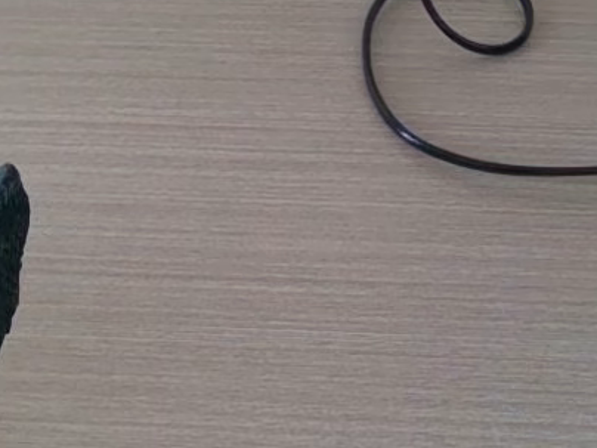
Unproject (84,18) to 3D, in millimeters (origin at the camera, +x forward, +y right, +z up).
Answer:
(406, -90, 87)

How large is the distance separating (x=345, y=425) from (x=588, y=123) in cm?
15.8

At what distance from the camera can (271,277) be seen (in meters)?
0.324

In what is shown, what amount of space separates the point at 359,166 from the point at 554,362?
10.2cm

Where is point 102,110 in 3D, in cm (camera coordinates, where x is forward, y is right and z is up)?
(37.3, -7.5, 4.4)

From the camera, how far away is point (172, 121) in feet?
1.206

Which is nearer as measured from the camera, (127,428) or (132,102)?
(127,428)

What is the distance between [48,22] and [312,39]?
112mm

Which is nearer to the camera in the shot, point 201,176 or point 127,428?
point 127,428

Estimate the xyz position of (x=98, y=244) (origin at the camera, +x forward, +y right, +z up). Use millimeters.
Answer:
(333, -69, -7)

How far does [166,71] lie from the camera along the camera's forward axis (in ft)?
1.263

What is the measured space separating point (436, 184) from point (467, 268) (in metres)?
0.038

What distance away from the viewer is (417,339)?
1.013 feet

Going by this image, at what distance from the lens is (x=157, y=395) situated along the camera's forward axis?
0.975ft

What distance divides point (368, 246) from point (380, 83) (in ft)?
0.261

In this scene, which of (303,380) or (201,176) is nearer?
(303,380)

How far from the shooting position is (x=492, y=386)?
0.977ft

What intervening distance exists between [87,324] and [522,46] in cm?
20.7

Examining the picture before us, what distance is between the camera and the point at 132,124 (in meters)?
0.368

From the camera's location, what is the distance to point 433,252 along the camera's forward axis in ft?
1.083

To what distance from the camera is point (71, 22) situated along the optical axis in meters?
0.404
